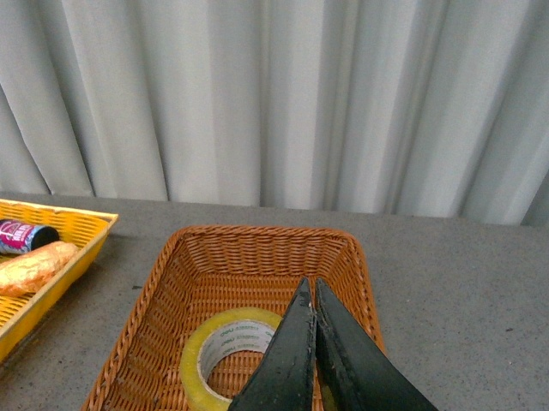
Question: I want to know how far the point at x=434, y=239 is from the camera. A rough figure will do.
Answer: 55 cm

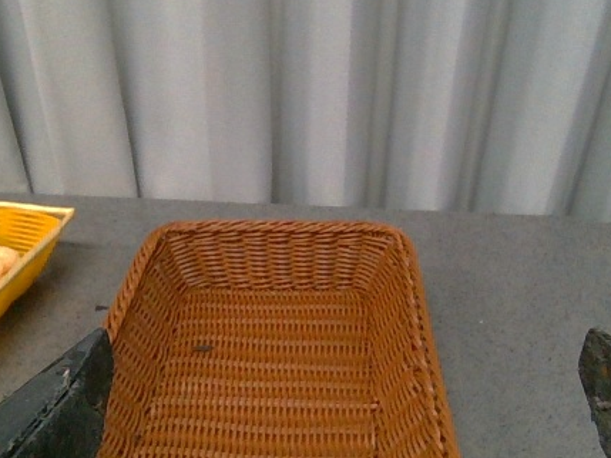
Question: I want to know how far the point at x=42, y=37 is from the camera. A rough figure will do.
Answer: 59 cm

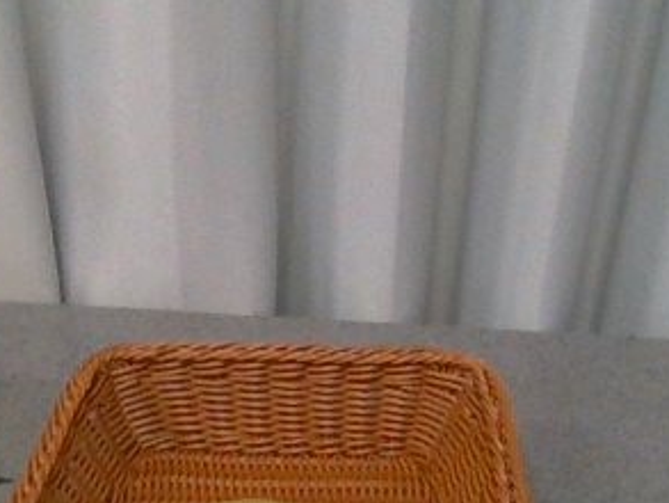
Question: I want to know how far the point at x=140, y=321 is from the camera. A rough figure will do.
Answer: 70 cm

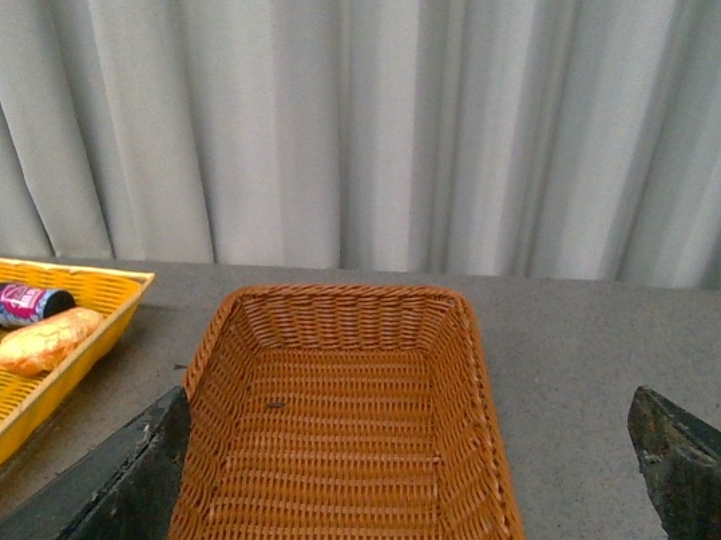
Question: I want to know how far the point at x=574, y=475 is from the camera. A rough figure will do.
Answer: 42 cm

